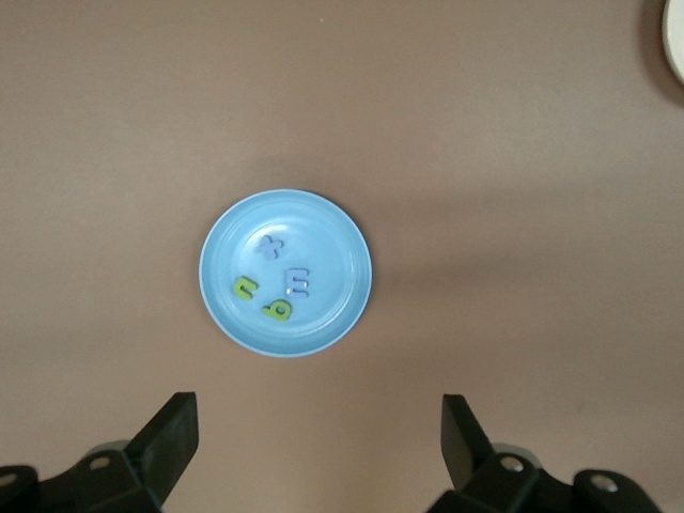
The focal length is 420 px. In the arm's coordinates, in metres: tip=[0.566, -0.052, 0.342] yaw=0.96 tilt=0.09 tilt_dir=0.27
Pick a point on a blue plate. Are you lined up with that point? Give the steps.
Blue plate: pixel (330, 310)
Where the gripper would land: (318, 272)
Offset right in the picture ≈ 0.014 m
Offset up in the picture ≈ -0.049 m
Picture right, in the arm's axes = (cos(yaw), sin(yaw)) = (cos(0.96), sin(0.96)) = (0.574, 0.819)
Picture up, in the arm's axes = (-sin(yaw), cos(yaw)) = (-0.819, 0.574)
Move = offset right * picture right + offset up * picture up = 0.014 * (0.574, 0.819) + (-0.049) * (-0.819, 0.574) = (0.048, -0.017) m
Goal = tip + move = (0.566, -0.052) + (0.048, -0.017) = (0.614, -0.069) m
Length of the move = sqrt(0.048^2 + (-0.017)^2) = 0.051 m
Lined up (within 0.02 m)? 0.051 >= 0.02, so no
